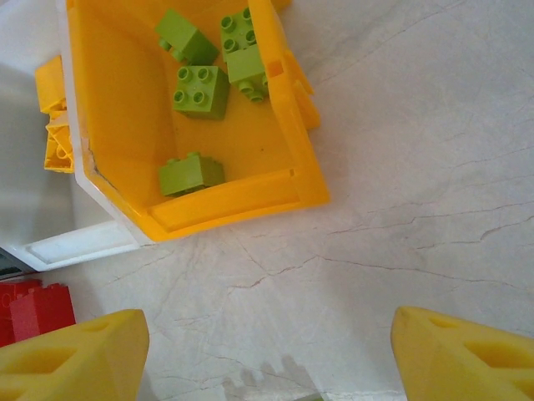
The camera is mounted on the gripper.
### A person facing toward the camera: which side of the red lego seen at (42, 312) is the lime green lego seen at (195, 173) on for them, left or right?
Left

### Consider two statements: the lime green lego seen at (195, 173) is to the right of the red lego seen at (42, 312), and the lime green lego seen at (195, 173) is to the left of the red lego seen at (42, 312). Which statement fails, the second claim or the first claim?
The second claim

